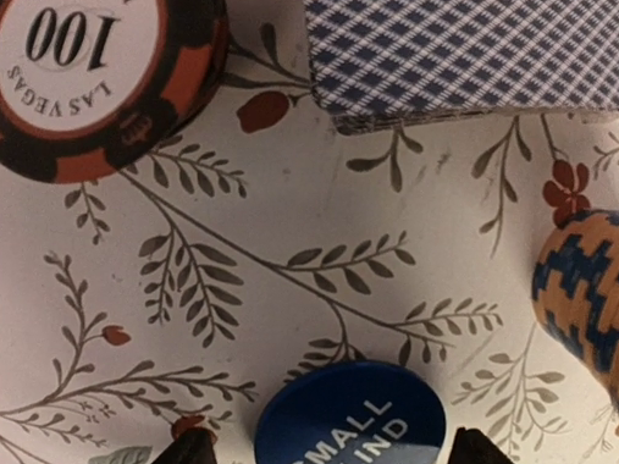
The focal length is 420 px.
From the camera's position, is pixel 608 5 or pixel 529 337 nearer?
pixel 608 5

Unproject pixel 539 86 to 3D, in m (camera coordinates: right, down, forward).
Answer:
(0.039, -0.025, 0.060)

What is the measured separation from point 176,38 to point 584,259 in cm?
8.8

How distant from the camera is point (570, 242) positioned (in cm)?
8.5

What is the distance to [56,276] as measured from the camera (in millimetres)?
84

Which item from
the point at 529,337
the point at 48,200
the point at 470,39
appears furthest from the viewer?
the point at 529,337

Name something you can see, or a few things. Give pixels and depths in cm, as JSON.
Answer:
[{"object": "blue SMALL BLIND button", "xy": [349, 438], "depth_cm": 9.1}, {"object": "card deck", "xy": [481, 25], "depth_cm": 6.0}]

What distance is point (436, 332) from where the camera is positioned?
9.7 centimetres

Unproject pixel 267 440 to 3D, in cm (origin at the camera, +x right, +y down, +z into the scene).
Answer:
(-1.0, 4.9, 9.0)

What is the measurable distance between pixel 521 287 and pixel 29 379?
0.431ft

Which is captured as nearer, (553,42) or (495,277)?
(553,42)

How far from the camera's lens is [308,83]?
8.2cm

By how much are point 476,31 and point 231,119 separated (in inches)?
1.97

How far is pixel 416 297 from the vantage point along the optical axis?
0.310 feet

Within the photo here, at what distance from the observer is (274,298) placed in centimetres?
9.1

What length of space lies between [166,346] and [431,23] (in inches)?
3.35

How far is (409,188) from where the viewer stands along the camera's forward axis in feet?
0.293

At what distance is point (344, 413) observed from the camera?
0.091 metres
